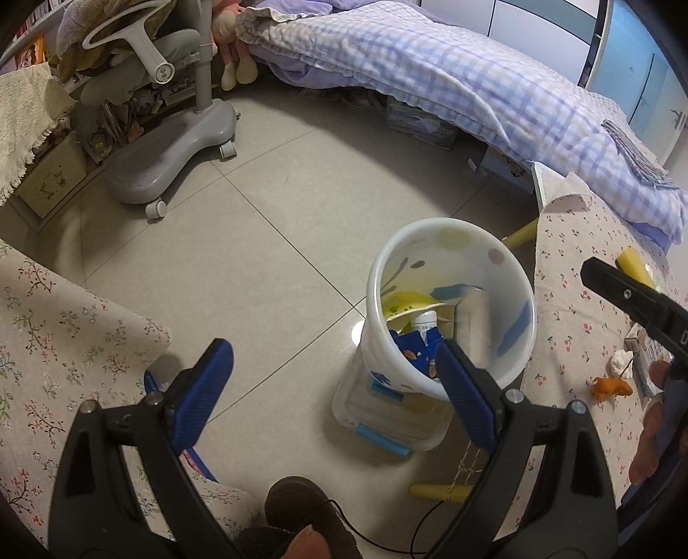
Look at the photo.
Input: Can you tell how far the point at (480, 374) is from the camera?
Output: 0.079m
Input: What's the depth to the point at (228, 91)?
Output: 1.147m
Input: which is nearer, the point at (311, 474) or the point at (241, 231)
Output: The point at (311, 474)
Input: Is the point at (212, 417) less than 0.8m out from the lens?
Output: Yep
